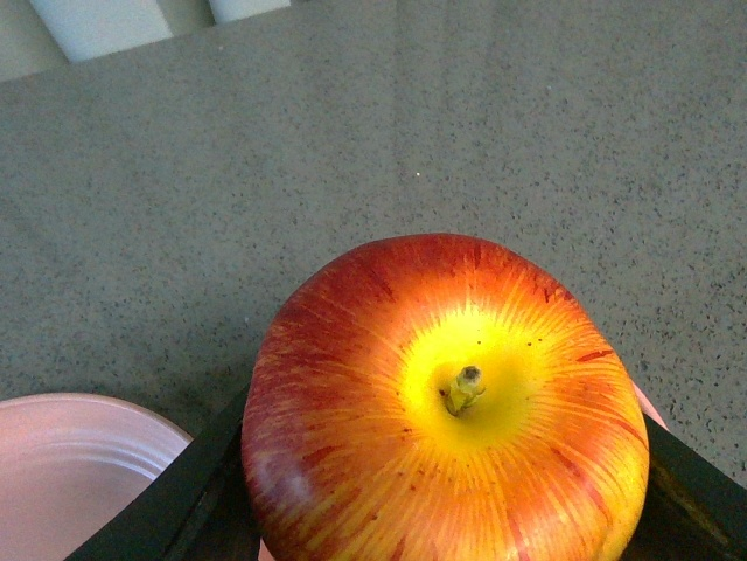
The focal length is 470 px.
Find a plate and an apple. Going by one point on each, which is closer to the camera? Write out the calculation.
Plate: pixel (82, 455), depth: about 19.0 cm
Apple: pixel (441, 411), depth: about 6.9 cm
Compare the depths: 6.9 < 19.0
Closer: apple
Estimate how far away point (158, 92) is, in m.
0.365
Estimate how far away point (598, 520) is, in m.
0.061
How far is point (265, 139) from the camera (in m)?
0.327
